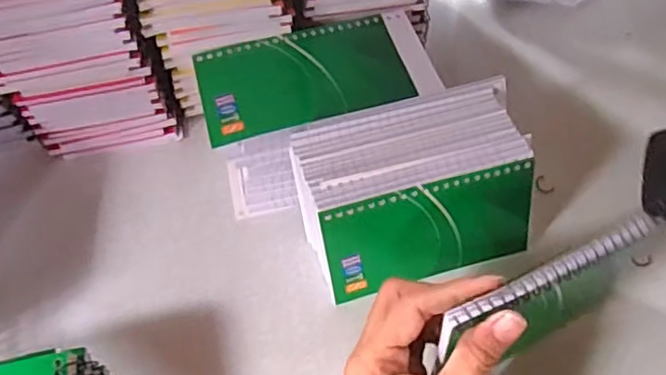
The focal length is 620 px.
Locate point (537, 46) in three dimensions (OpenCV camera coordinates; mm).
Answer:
(171, -117, 503)

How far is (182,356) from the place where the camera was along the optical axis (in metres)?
0.388

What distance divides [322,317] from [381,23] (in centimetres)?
20.0

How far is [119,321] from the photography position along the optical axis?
39.4cm

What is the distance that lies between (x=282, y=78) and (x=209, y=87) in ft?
0.153

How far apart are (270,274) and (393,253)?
83 mm

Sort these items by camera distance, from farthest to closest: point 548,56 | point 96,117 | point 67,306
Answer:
1. point 548,56
2. point 96,117
3. point 67,306

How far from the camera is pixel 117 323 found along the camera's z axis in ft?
1.290

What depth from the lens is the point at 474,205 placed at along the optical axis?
1.210 ft

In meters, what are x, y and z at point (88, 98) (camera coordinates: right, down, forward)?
(-0.164, -0.060, 0.430)

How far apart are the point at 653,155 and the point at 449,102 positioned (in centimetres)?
14.9

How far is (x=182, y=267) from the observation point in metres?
0.416

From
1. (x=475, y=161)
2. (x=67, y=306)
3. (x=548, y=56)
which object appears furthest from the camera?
(x=548, y=56)

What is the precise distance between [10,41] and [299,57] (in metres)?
0.168

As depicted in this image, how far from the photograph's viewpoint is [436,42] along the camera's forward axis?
498 mm

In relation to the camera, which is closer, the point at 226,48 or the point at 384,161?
the point at 384,161

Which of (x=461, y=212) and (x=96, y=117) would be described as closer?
(x=461, y=212)

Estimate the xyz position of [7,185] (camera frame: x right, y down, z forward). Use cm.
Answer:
(-22.8, -0.2, 45.9)

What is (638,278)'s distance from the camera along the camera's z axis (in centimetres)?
39.3

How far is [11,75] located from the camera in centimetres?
39.6

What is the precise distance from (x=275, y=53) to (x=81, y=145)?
16.5 centimetres

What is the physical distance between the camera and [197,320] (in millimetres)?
400

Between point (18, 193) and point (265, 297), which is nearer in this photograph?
point (265, 297)
